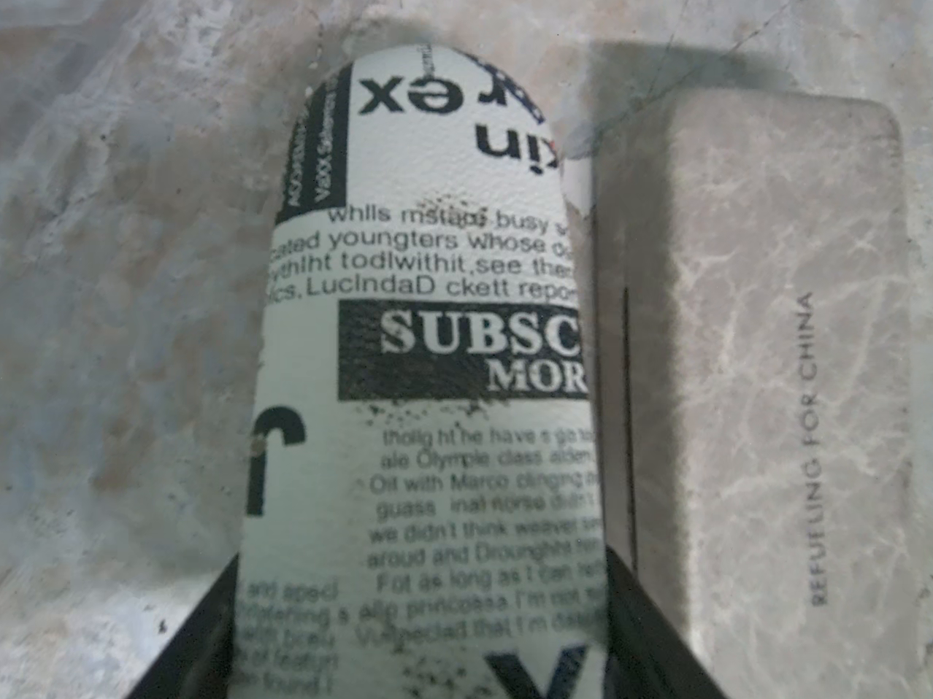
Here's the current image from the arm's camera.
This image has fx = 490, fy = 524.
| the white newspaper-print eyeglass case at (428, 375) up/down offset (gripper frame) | up 36 mm |
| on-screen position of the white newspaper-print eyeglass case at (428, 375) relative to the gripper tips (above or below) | above |
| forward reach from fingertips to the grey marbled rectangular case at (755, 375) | 31 mm |
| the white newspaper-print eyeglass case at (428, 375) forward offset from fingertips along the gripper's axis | 9 mm |
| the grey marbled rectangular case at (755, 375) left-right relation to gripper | right |
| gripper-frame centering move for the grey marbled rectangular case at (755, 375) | right 77 mm / up 21 mm |
